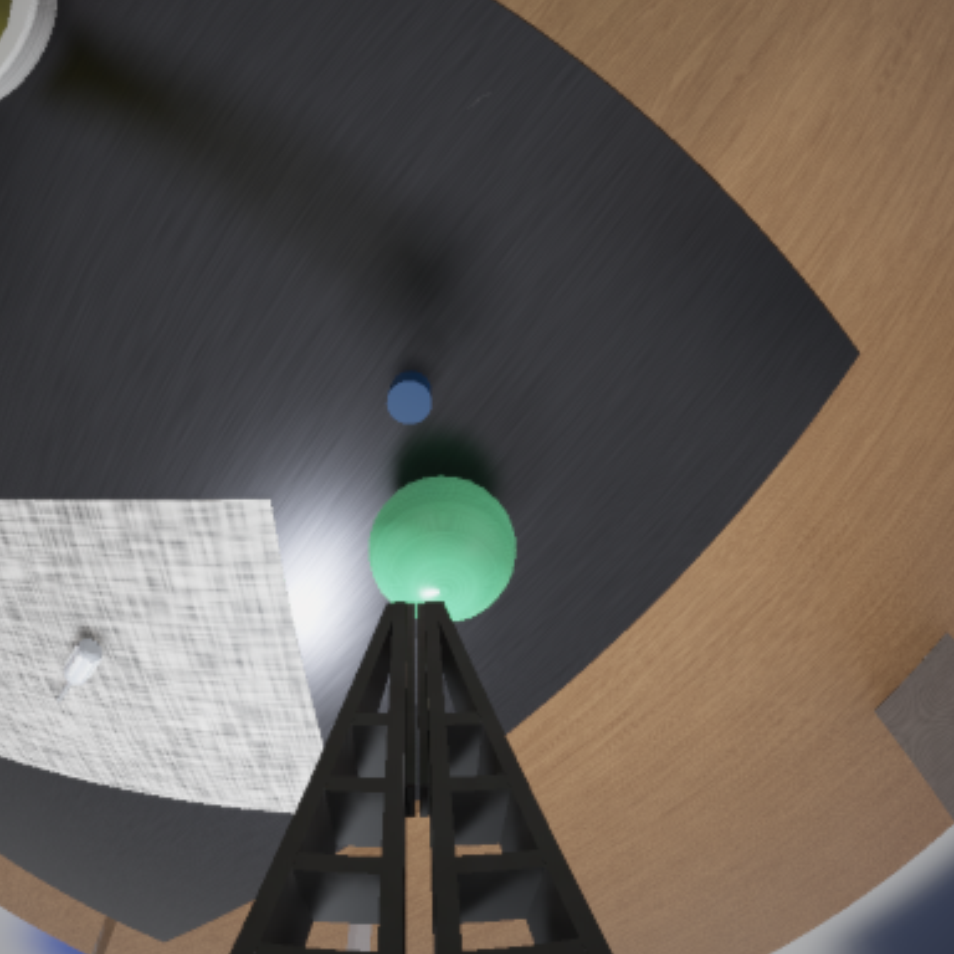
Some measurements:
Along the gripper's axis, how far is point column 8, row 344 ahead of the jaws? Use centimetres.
approximately 18.3 cm

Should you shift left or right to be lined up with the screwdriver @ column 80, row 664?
left

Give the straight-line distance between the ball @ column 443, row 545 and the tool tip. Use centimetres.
approximately 12.6 cm

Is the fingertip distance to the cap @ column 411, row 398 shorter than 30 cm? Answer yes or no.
yes

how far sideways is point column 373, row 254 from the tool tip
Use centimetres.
1.8 cm left

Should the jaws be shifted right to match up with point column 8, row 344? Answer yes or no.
no

